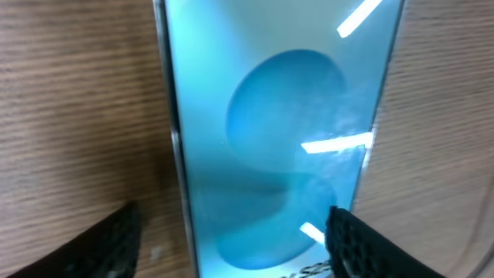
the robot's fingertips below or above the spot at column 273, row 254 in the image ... above
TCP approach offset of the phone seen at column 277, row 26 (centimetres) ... 0.8
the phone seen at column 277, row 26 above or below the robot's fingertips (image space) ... above
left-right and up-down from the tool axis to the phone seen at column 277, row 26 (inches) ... right: 0.4 / up: 2.4
